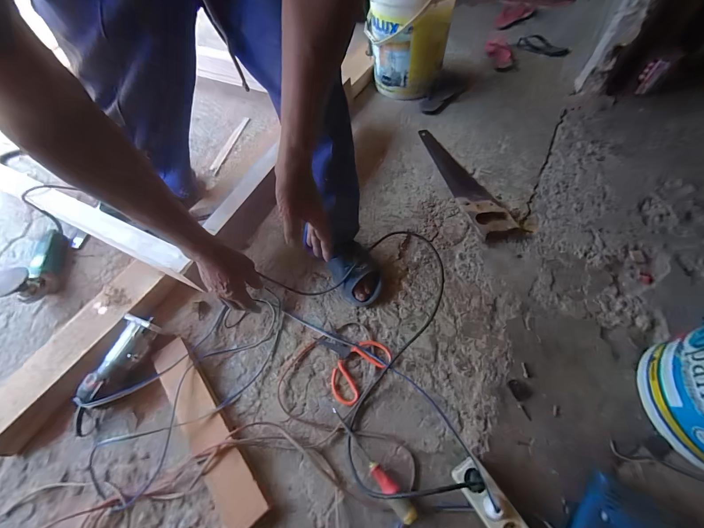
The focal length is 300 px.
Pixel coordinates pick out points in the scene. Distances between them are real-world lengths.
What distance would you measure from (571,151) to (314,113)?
0.993 m

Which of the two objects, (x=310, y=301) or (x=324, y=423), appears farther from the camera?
(x=310, y=301)

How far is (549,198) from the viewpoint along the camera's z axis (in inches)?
35.34

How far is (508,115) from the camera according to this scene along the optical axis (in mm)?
1088

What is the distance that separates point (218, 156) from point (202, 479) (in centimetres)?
101.1

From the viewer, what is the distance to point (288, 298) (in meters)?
0.827

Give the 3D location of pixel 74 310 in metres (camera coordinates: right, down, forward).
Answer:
(-0.763, 0.127, 0.819)

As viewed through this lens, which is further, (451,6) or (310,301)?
(451,6)

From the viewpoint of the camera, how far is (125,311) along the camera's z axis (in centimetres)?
75.6

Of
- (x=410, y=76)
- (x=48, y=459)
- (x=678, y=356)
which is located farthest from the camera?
(x=410, y=76)

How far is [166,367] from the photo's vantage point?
69.9 cm

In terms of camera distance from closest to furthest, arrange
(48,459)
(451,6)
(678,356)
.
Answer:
(678,356)
(48,459)
(451,6)

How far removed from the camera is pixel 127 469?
0.640 metres

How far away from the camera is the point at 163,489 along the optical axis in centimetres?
61.6

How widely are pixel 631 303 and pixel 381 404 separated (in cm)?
65.6

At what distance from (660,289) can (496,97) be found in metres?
0.825

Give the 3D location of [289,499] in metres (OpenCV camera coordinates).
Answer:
(-0.124, 0.465, 0.588)

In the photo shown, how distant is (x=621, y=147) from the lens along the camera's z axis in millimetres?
1003

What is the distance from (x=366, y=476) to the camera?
581 millimetres

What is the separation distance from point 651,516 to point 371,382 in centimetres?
51.5

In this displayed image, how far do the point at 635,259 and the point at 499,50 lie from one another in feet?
3.345

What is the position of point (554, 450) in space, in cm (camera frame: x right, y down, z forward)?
(39.2, 36.2, 57.8)

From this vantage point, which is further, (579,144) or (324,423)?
(579,144)
